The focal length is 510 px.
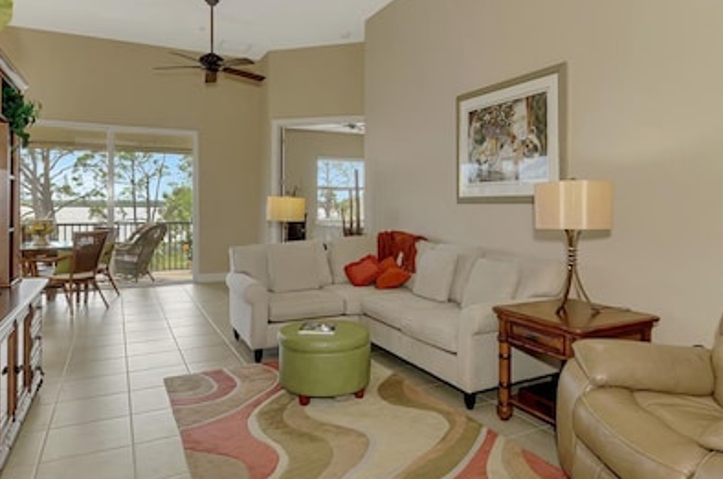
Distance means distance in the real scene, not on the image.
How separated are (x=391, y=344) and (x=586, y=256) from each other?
4.95 feet

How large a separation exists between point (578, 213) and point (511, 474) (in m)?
1.34

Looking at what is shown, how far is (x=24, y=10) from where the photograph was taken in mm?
5984

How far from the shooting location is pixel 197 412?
10.2 ft

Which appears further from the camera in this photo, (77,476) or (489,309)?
(489,309)

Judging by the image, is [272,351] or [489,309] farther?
[272,351]

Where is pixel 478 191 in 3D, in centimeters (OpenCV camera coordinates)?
(98, -41, 424)

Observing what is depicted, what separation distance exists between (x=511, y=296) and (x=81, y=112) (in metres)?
6.46

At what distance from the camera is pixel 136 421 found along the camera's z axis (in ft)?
9.80

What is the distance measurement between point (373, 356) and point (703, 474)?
2.86 metres

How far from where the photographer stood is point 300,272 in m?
4.61

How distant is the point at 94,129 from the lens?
23.6ft

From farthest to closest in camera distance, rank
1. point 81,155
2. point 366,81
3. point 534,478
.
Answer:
point 81,155 → point 366,81 → point 534,478

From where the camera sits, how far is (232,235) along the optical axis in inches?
318

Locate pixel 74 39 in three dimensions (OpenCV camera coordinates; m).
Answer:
(-3.94, -2.76, 6.88)

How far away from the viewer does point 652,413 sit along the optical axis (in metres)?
1.95

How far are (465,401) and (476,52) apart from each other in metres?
2.79

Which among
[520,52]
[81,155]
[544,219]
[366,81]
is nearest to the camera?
[544,219]

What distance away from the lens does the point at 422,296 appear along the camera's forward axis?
4184mm

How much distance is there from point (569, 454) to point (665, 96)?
1.96 m

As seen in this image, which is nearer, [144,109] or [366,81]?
[366,81]

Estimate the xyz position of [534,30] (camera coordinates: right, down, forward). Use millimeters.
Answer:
(1268, -1532, 3599)

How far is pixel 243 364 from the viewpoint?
3.98m
